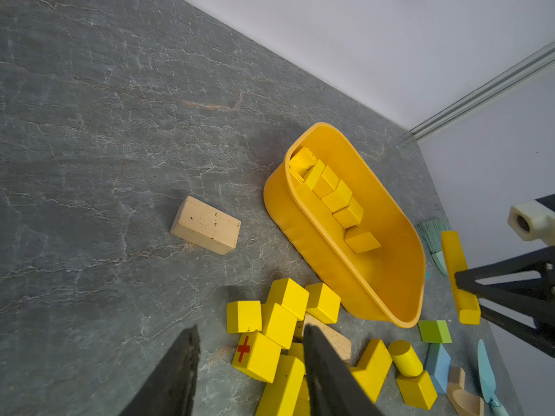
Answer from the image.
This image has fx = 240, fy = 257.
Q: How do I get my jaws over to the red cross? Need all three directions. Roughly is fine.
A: Left: 0 cm, down: 11 cm, forward: 7 cm.
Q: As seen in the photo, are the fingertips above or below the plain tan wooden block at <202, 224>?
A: Below.
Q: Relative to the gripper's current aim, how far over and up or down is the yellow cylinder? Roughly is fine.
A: Right: 21 cm, down: 22 cm.
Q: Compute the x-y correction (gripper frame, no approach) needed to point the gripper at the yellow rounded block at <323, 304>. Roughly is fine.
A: Right: 9 cm, down: 12 cm.
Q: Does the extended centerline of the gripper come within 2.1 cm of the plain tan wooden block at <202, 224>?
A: No.
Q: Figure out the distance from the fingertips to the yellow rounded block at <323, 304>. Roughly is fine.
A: 19 cm.
